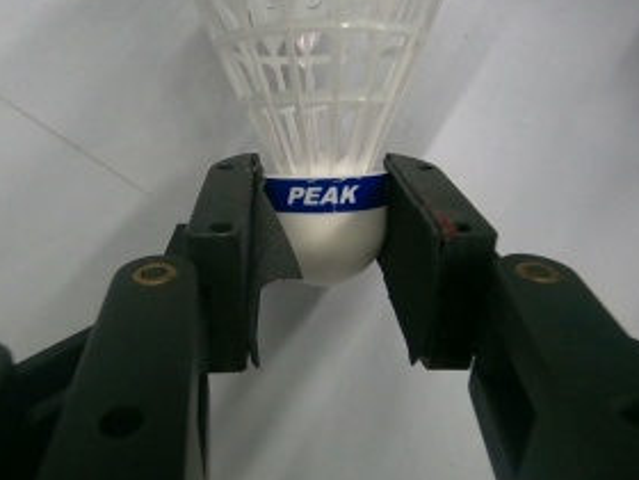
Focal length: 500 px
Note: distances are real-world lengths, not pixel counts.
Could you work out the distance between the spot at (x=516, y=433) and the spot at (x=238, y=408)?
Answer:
About 6.6cm
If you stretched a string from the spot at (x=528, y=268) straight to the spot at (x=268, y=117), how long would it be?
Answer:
About 4.7cm
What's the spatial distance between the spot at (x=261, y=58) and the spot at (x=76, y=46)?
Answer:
About 6.7cm
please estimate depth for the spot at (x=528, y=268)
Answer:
About 7.7cm
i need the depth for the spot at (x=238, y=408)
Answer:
About 11.5cm
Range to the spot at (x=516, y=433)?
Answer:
About 6.9cm
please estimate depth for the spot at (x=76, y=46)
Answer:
About 11.5cm
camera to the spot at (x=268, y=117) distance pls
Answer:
About 7.9cm
